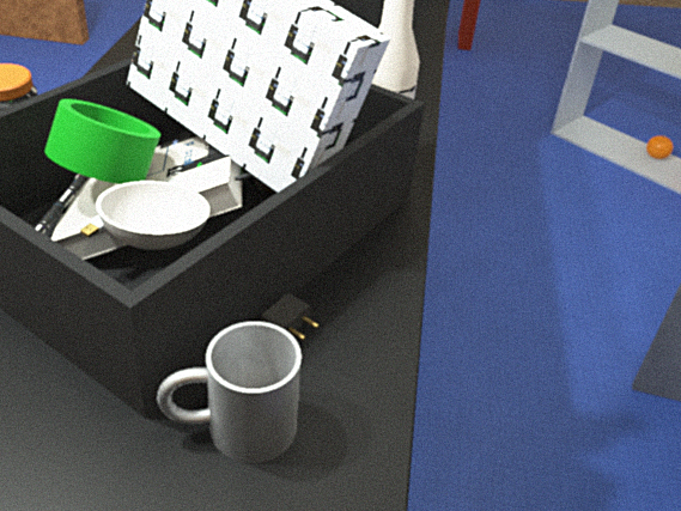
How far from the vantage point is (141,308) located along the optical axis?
1.656 feet

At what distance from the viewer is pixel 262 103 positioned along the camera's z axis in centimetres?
64.6

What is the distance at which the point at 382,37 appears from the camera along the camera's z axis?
61.7 centimetres

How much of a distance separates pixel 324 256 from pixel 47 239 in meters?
0.27

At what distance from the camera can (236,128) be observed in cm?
67.1

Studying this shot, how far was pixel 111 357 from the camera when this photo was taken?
552 millimetres

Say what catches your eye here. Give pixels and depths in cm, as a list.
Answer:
- bowl (152, 214): 64.7 cm
- box (250, 56): 63.4 cm
- mug (239, 411): 51.0 cm

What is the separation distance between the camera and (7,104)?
2.382ft

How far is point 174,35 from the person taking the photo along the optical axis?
0.67 meters

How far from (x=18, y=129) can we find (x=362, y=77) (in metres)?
0.34

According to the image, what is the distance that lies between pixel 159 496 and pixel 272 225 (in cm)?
22.5

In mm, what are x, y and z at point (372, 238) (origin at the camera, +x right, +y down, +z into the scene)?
(34, -18, 768)

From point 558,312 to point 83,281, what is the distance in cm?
138.2

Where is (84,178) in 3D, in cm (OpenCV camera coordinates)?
(-26.3, -7.9, 73.5)

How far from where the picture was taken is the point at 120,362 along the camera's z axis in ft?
1.79
